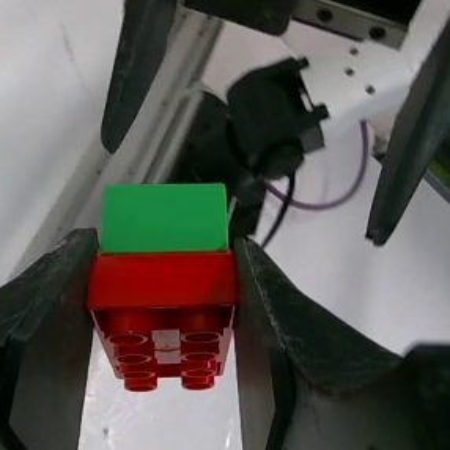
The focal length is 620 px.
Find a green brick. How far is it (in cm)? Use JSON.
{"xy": [145, 216], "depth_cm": 15.4}
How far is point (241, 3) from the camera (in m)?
0.22
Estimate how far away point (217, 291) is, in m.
0.13
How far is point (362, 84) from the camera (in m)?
0.49
